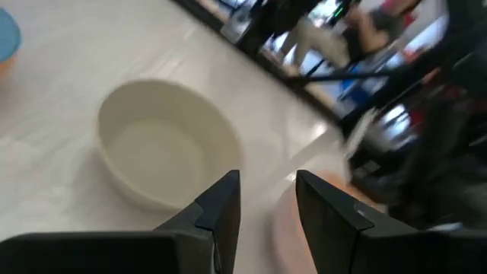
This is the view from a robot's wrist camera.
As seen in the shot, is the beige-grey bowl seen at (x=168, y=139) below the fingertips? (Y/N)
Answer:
N.
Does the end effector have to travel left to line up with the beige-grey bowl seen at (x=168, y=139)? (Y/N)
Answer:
Y.
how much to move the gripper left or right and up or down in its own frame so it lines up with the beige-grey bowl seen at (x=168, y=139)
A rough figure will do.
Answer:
You'd move 0.12 metres to the left and 0.06 metres down.
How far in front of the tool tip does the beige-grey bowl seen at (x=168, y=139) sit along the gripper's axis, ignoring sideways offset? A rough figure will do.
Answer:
I'd say 0.23 metres.
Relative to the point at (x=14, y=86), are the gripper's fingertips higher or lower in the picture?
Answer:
In the picture, the gripper's fingertips appear lower than the point at (x=14, y=86).
